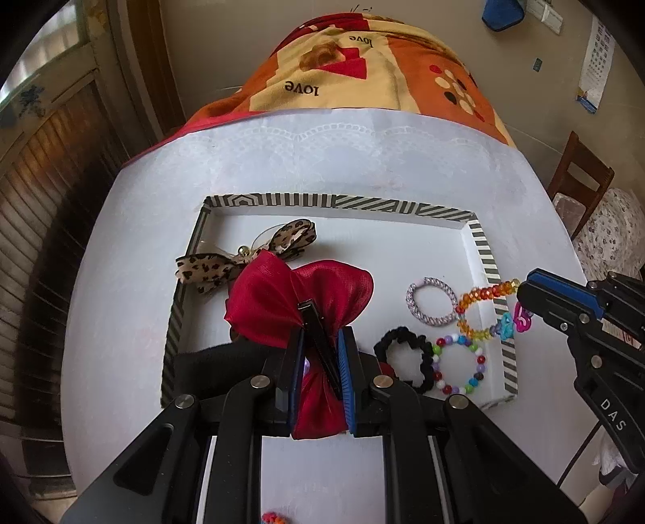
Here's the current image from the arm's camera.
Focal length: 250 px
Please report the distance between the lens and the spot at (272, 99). 29.6 cm.
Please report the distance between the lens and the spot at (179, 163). 28.0 cm.
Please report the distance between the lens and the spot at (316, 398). 11.3 cm.
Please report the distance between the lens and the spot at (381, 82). 30.5 cm.
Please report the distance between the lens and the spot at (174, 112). 49.6 cm.
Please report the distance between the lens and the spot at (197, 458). 4.9 cm.
